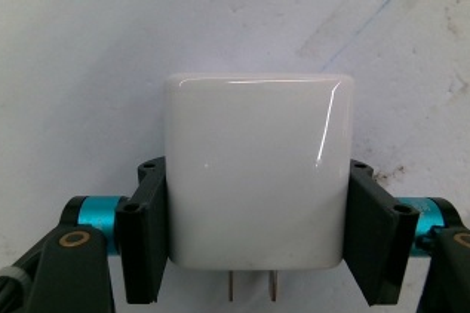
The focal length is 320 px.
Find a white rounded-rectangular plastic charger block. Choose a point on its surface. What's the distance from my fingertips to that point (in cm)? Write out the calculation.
Where the fingertips would meet: at (251, 183), depth ≈ 11.2 cm
White rounded-rectangular plastic charger block: at (258, 126), depth ≈ 6.7 cm
Forward = object depth − fingertip depth = 6.7 − 11.2 = -4.5 cm
Right of the fingertips ≈ -0.2 cm
Down from the fingertips ≈ -1.3 cm
Distance = √(forward² + right² + down²) = √((-4.5)² + (-0.2)² + (-1.3)²) = 4.7 cm
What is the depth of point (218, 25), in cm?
9.6
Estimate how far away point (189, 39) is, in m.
0.097
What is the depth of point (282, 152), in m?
0.068
